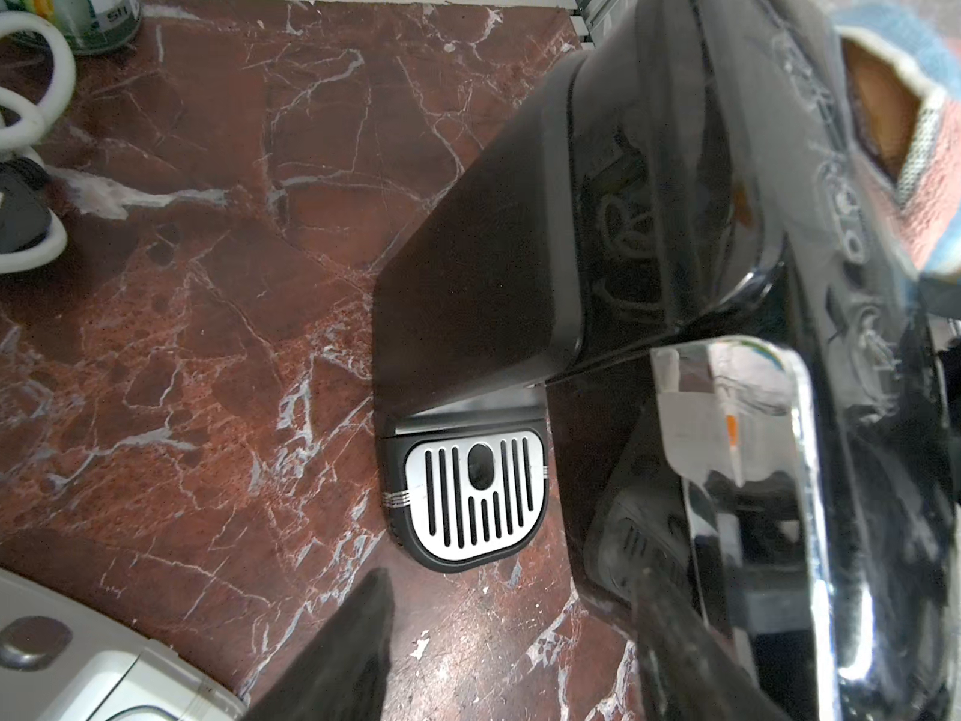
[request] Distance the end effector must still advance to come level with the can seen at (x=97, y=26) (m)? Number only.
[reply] 0.189
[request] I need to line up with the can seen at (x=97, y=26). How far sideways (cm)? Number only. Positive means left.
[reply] 20.9
